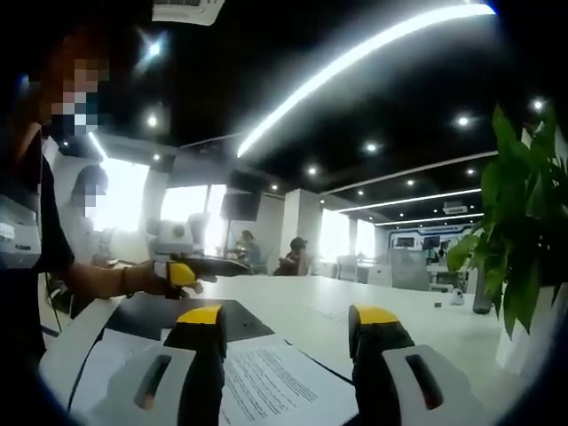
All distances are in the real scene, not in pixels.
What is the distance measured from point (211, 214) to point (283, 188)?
13.632 feet

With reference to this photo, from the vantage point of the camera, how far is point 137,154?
321.2 centimetres

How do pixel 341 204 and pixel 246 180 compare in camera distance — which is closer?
pixel 246 180

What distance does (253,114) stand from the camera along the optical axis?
255.7cm

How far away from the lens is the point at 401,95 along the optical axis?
68.71 inches

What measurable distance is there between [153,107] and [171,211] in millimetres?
2628

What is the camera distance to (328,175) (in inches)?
166.37

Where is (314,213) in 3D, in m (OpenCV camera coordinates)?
(0.756, -0.165, 5.126)

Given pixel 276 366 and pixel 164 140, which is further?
pixel 164 140

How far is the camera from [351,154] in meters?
3.363

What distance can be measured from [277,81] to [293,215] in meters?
3.460

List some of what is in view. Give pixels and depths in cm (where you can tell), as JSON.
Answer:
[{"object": "plant", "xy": [524, 240]}, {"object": "black cover", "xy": [164, 313], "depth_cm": 28.9}]

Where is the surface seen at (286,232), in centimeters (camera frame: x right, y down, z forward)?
(-2.9, 36.6, 503.0)

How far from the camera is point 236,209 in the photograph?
90.31 inches

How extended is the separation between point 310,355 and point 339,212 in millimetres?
6213

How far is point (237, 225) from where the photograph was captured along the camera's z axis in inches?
188.25

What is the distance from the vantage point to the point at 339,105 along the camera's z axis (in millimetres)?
2244

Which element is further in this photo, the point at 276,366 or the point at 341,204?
the point at 341,204
